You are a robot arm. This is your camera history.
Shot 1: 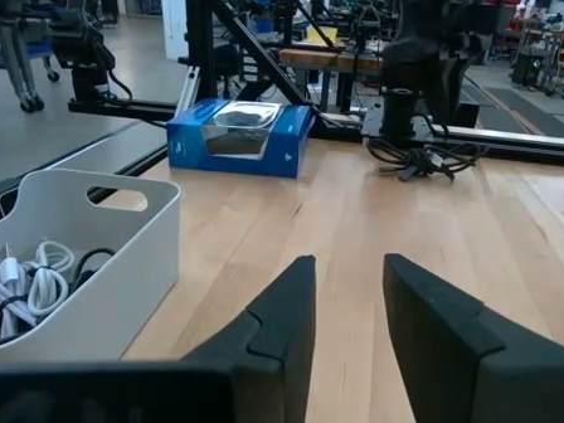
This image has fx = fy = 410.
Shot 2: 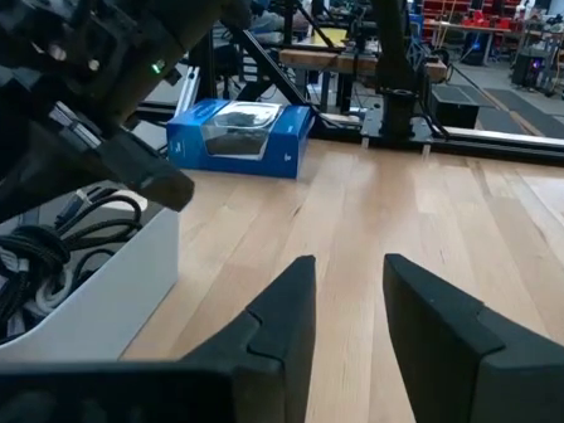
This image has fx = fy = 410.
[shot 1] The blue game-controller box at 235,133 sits 56.9 cm from the camera.
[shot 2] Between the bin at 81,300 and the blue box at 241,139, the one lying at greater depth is the blue box.
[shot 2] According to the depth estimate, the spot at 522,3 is 419.3 cm from the camera.
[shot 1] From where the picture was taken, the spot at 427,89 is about 50.9 cm away.
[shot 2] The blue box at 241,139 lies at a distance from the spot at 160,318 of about 30.2 cm.
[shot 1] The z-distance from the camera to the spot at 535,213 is 50.0 cm.
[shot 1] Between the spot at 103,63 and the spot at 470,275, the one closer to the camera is the spot at 470,275.
